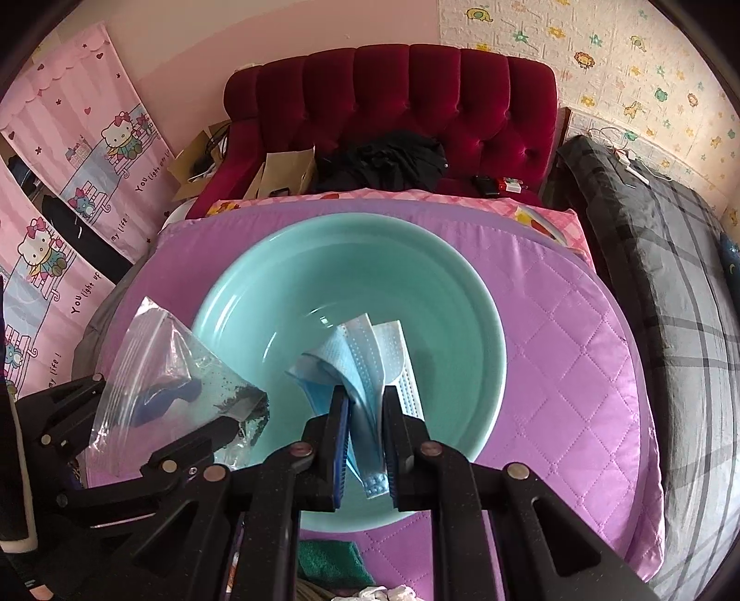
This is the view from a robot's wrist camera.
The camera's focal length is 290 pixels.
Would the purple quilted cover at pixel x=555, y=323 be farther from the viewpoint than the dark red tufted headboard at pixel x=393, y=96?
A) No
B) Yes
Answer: A
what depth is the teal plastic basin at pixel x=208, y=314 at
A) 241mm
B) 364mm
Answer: A
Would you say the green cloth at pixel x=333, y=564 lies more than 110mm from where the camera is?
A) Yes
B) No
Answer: A
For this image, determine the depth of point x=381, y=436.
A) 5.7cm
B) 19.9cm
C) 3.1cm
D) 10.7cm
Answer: D
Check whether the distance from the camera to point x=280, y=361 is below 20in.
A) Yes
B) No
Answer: A
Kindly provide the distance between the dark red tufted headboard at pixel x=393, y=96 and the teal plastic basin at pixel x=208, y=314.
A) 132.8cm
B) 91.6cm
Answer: B
